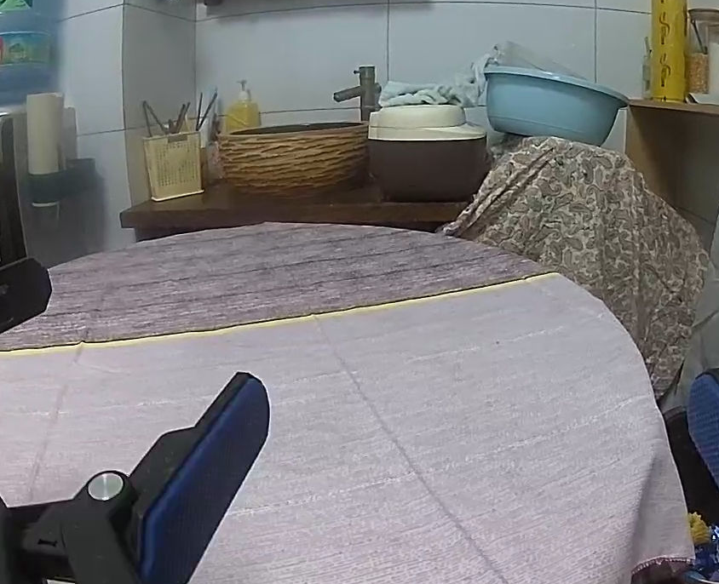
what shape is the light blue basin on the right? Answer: Round, bowl-like
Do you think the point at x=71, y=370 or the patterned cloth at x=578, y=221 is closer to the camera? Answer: The point at x=71, y=370.
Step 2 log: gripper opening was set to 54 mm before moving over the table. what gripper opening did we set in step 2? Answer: The gripper opening was set to 54 mm.
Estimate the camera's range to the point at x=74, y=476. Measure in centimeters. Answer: 30.2cm.
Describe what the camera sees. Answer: A cloth-covered table with gripper jaws in front of it, and behind it a wooden counter with a woven-look basin, a tap, a brown and white container and a blue tub against a tiled wall.
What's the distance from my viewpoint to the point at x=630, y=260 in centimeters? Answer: 97.6cm.
